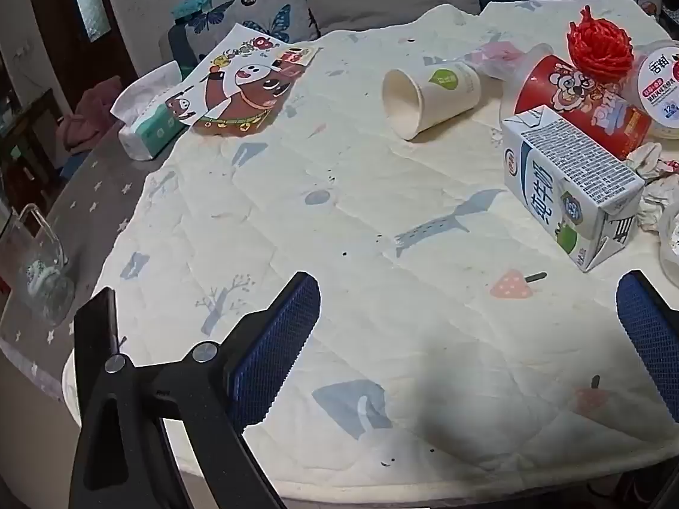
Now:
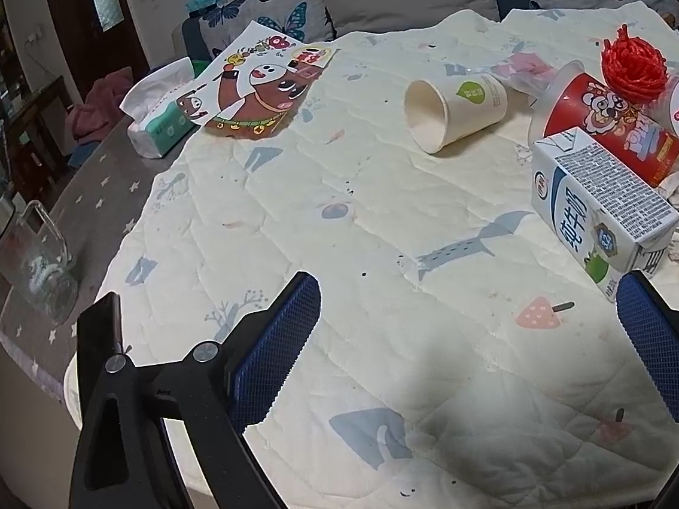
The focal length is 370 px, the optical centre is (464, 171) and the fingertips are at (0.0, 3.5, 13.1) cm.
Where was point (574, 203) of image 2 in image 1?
[541, 176]
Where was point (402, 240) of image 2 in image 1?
[381, 221]
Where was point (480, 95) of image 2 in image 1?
[453, 82]
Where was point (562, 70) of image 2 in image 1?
[530, 52]
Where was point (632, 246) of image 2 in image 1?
[595, 211]
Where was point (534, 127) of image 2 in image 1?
[504, 108]
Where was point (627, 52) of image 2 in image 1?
[590, 32]
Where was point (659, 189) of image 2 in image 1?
[627, 161]
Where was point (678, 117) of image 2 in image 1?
[646, 93]
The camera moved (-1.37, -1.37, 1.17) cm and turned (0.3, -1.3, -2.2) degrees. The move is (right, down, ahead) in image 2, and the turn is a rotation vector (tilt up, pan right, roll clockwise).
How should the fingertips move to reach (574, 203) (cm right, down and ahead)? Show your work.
Match in image 1: (541, 176)
Lens distortion: too large to triangulate
Depth: about 22.6 cm
Right of the camera: about 7.0 cm
Down from the camera: about 2.1 cm
Offset = (right, down, depth) - fingertips = (7.0, 2.1, 22.6) - (0.0, 3.5, 13.1) = (7.0, -1.4, 9.5) cm
Would the fingertips close on that exact spot? no
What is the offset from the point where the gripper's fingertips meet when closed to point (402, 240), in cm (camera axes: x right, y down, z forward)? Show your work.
Match in image 1: (381, 221)
Lens distortion: small
Without the rotation = (381, 221) rotated by (-0.3, 1.3, 2.2) degrees = (388, 220)
Disparity in y = 220 - 240 = -20 px
Pixels from centre = 220 - 171 = 49 px
Depth = (focal length * move down - pixels from centre * move ahead) / disparity = (370 * (-1.37) - 49 * 1.17) / (-20) = (-506.9 - 57.33) / (-20) = -564.23 / (-20) = 28.2 cm
Right of the camera: about -4.8 cm
Down from the camera: about 5.4 cm
Offset = (right, down, depth) - fingertips = (-4.8, 5.4, 28.2) - (0.0, 3.5, 13.1) = (-4.8, 1.9, 15.1) cm
Would the fingertips close on that exact spot? no
